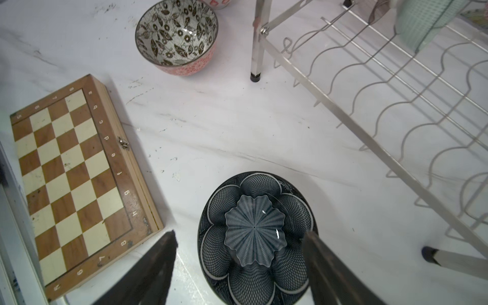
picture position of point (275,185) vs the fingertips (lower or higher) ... higher
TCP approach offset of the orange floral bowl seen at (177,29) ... 27.1 cm
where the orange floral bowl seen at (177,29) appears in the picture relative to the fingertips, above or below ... above
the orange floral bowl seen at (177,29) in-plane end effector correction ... 9.6 cm to the left, 12.0 cm up
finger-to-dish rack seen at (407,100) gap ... 32.5 cm
